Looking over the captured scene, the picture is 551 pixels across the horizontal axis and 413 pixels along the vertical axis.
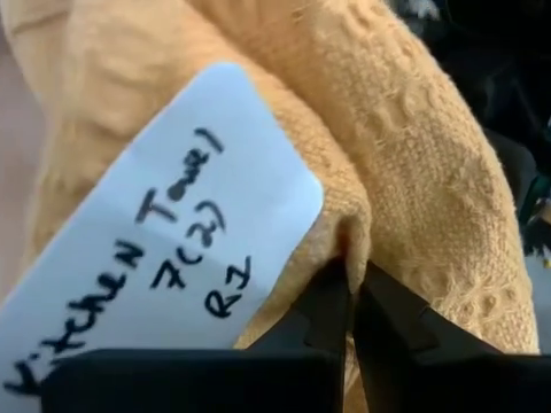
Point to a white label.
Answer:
(150, 246)

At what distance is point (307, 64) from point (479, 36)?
0.08m

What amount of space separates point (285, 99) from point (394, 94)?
0.099ft

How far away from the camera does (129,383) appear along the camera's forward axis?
0.04 m

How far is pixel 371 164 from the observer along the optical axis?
10.6 centimetres

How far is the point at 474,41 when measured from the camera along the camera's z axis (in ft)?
0.45

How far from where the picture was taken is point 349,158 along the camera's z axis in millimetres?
107

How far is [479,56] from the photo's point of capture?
134mm

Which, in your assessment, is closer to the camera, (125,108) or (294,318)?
(294,318)

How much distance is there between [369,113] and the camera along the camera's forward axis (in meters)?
0.10

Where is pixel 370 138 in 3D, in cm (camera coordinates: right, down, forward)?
(2.7, -2.0, 10.5)

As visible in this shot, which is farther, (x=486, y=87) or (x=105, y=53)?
(x=486, y=87)

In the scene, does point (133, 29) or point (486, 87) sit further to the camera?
point (486, 87)

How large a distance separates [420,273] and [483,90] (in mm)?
72

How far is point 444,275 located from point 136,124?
0.09 m

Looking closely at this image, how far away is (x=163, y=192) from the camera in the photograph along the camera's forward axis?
0.266 ft

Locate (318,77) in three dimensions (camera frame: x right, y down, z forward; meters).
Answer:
(0.012, -0.036, 0.102)

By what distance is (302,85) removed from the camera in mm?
104
